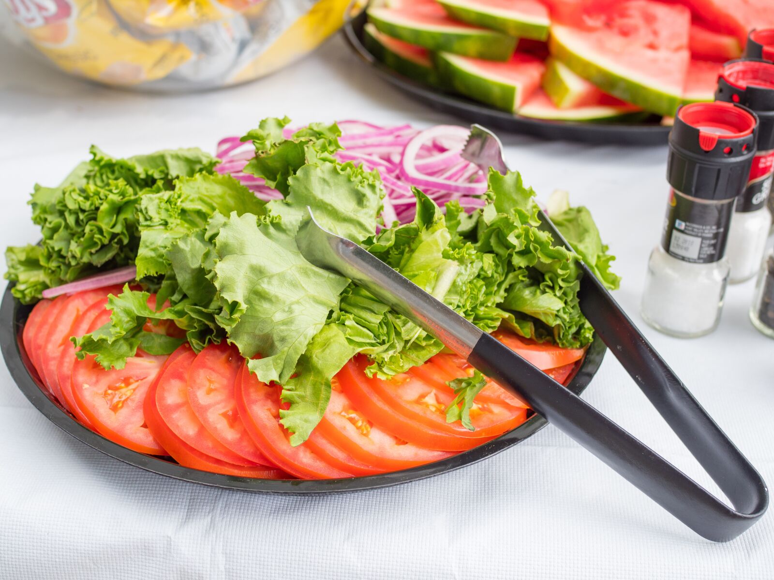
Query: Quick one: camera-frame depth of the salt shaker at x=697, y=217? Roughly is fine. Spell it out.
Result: fifty-eight centimetres
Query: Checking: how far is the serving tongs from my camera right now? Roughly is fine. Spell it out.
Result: forty-nine centimetres
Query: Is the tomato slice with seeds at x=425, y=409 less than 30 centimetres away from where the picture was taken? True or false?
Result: false
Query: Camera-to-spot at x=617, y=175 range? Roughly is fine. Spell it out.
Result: seventy-seven centimetres
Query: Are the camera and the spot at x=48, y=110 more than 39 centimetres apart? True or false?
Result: true
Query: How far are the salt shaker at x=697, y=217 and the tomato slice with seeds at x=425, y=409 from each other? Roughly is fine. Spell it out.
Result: eighteen centimetres
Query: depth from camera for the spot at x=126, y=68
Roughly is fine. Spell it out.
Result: seventy-nine centimetres
